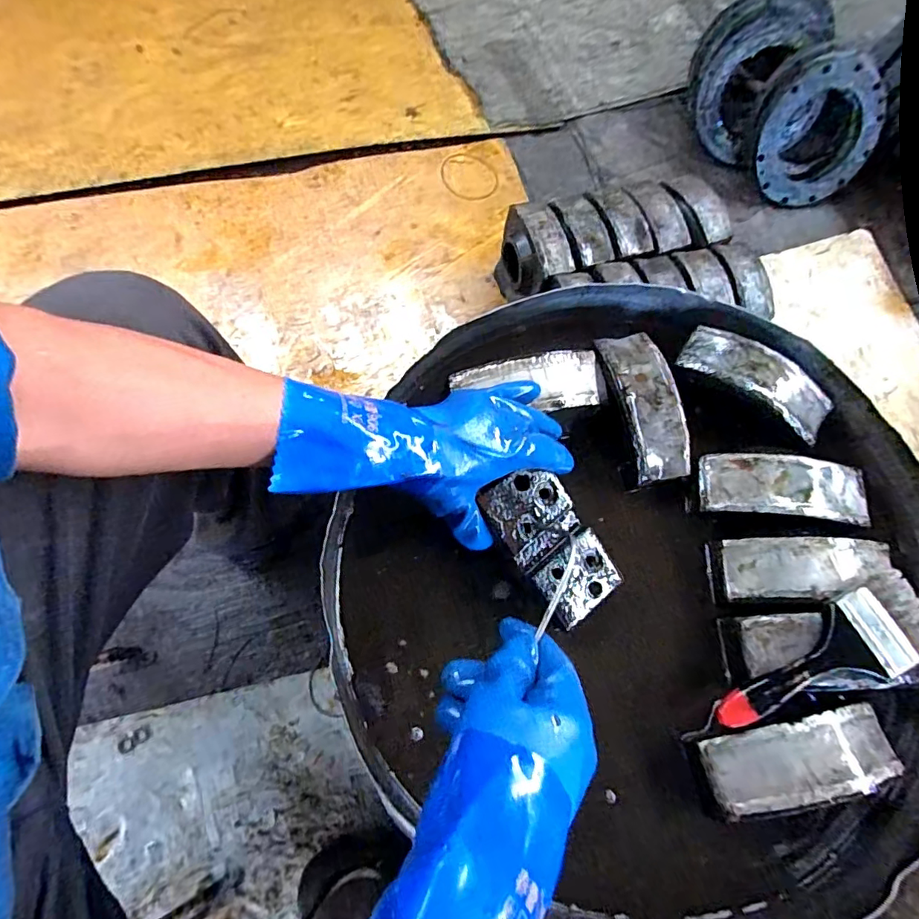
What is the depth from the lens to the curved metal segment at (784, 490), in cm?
51.6
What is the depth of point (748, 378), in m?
0.516
